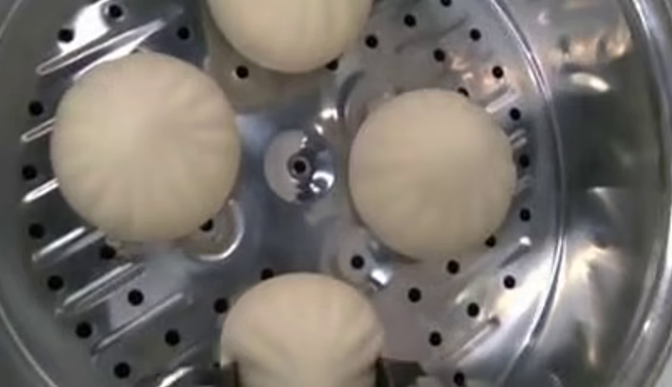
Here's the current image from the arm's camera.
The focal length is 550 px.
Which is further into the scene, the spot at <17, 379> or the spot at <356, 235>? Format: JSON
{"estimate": "spot at <356, 235>"}
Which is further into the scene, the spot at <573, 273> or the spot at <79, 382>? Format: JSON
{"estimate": "spot at <573, 273>"}
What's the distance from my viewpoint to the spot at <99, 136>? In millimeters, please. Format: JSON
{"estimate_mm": 184}
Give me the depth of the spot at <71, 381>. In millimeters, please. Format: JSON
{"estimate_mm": 206}
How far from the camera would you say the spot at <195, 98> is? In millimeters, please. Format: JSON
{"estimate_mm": 197}
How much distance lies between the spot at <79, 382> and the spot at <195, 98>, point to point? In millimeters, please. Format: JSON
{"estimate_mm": 123}
